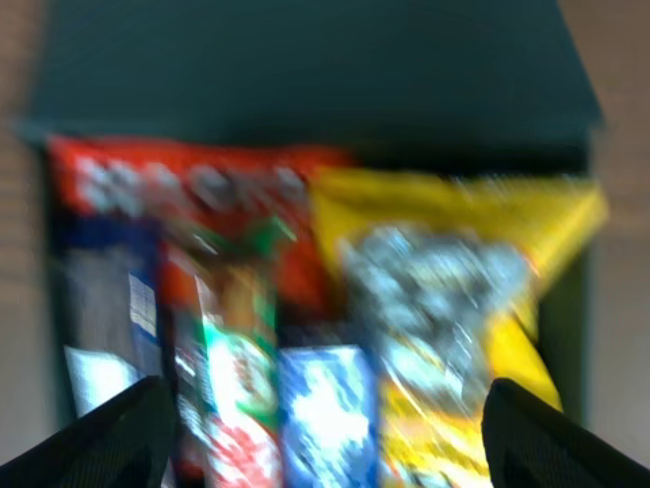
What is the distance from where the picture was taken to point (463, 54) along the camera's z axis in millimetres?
156

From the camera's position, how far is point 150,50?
0.484ft

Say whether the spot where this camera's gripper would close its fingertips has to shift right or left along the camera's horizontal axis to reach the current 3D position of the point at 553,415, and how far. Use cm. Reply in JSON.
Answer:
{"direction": "right", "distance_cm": 4.0}

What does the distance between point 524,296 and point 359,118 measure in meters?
0.09

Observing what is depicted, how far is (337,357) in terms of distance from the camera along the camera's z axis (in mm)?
152

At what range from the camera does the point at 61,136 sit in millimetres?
139

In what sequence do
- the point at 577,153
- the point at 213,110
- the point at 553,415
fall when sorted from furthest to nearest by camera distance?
the point at 577,153
the point at 213,110
the point at 553,415

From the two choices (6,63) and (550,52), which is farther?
(6,63)

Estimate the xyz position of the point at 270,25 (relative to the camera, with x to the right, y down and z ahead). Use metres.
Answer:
(-0.019, -0.078, 0.155)

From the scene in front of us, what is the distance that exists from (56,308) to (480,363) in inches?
6.19

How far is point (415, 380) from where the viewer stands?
176mm

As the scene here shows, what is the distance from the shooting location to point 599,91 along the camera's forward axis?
0.24 metres

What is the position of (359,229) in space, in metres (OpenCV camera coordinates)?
(0.014, -0.006, 0.174)

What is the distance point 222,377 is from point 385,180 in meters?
0.10

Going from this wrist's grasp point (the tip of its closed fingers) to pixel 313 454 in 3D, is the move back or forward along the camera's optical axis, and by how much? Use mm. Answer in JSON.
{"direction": "forward", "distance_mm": 57}

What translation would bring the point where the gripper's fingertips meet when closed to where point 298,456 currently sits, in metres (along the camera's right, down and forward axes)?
(-0.008, 0.040, 0.057)

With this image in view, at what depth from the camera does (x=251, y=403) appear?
0.15 metres

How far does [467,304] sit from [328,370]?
2.32 inches

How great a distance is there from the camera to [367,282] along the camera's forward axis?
172 mm

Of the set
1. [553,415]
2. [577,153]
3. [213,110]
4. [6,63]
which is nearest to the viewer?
[553,415]

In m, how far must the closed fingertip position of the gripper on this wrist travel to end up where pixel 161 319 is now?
0.07

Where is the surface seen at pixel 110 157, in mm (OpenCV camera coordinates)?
(-75, -30, 152)

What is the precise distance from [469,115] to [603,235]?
0.15 metres

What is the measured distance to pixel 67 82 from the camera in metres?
0.14

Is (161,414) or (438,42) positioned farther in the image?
(438,42)

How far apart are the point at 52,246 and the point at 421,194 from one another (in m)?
0.13

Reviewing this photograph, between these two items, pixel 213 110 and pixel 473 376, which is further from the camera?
pixel 473 376
